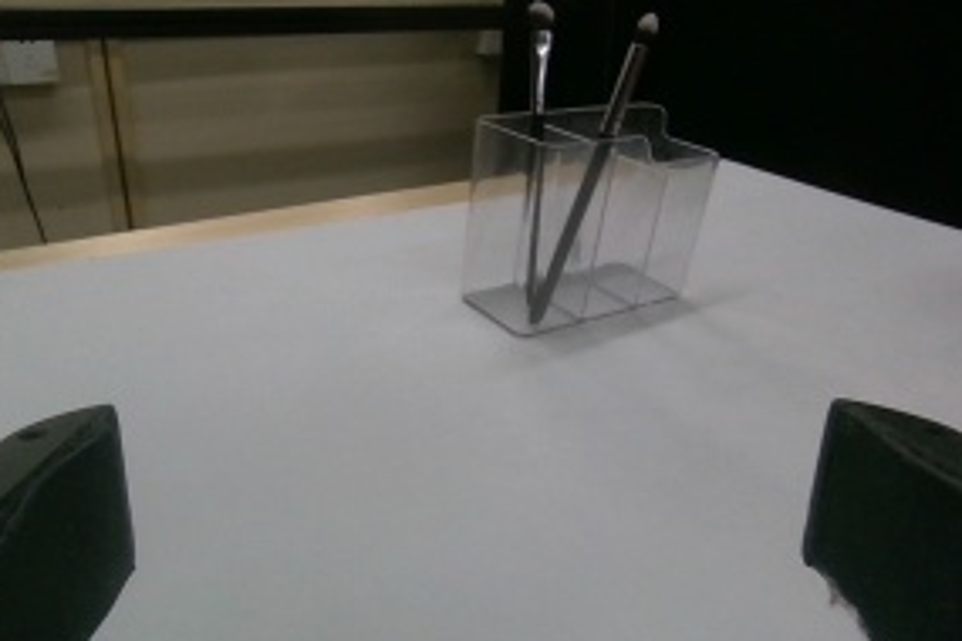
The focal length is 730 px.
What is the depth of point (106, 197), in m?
1.46
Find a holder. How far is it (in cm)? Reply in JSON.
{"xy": [585, 204], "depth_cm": 35.8}
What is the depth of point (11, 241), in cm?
139.8
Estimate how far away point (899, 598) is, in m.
0.08
